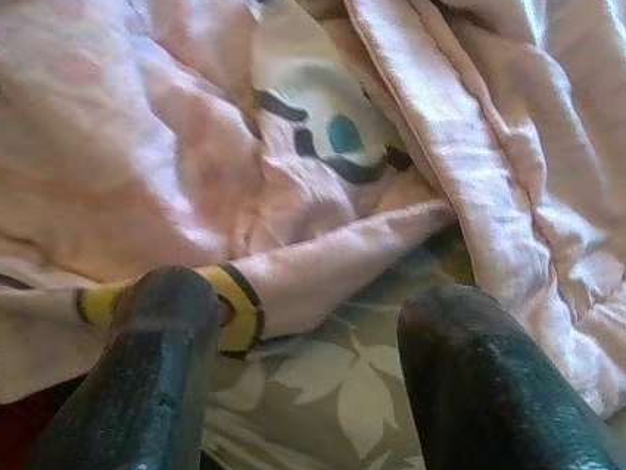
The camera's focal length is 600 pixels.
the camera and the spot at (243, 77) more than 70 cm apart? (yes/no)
no
